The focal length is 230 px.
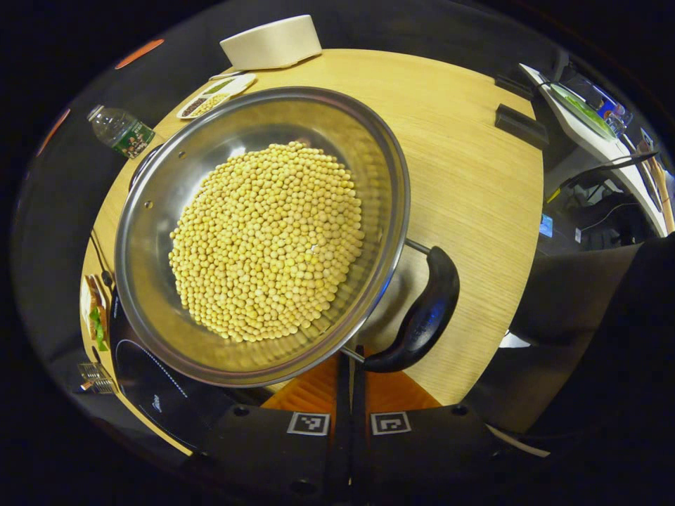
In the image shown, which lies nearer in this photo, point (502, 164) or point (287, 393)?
point (287, 393)

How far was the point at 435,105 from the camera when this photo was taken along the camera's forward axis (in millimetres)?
170

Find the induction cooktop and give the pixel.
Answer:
[158, 386]

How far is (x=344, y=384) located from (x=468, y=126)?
0.26 metres

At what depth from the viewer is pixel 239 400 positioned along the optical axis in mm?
140

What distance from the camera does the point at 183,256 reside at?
6.37 inches

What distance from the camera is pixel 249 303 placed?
5.67 inches

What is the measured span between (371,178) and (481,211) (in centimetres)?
8.9

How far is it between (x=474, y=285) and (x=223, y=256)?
7.30 inches

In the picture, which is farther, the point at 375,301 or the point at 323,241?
the point at 323,241

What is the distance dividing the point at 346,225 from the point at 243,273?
0.08 meters

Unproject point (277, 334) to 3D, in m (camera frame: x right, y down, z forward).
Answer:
(-0.040, 0.061, 0.135)

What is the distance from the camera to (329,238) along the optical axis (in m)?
0.15

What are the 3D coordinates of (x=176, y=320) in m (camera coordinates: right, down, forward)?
(-0.134, 0.063, 0.141)

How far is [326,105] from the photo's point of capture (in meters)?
0.13

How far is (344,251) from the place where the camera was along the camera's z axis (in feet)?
0.47

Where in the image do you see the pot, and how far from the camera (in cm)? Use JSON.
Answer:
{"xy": [260, 235], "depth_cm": 15.5}

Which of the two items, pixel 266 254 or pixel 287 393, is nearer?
pixel 287 393

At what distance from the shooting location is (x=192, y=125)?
0.472ft
